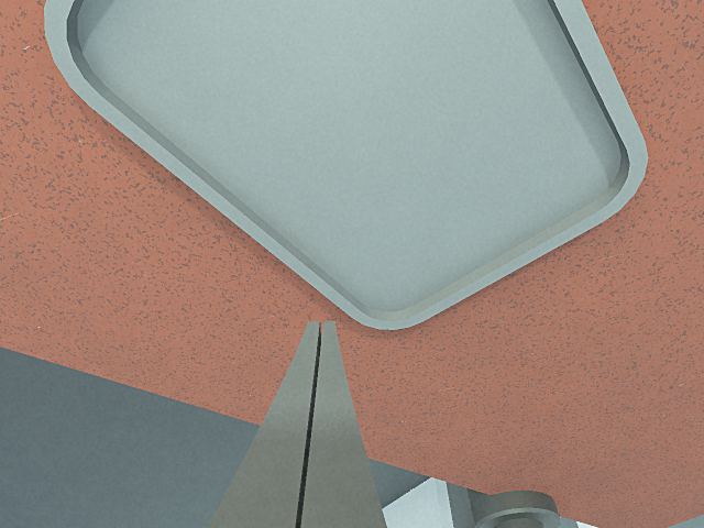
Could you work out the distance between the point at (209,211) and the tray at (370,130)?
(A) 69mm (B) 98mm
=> B
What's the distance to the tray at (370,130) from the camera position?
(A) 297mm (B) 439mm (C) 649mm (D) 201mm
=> D
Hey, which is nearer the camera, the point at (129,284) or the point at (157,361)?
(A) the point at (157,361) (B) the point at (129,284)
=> B
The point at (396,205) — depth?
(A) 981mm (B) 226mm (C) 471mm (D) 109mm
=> B
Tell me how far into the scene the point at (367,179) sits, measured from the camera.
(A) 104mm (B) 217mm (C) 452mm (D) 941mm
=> B
